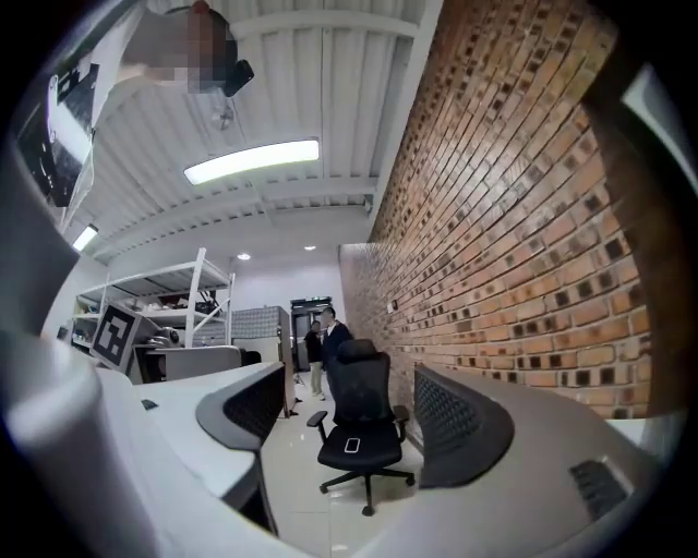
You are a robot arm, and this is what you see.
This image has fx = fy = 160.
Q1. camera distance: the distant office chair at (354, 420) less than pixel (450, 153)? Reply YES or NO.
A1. NO

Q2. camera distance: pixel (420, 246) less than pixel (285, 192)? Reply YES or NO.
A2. YES

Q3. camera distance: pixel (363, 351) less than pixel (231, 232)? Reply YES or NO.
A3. YES

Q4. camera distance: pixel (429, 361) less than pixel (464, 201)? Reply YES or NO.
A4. NO

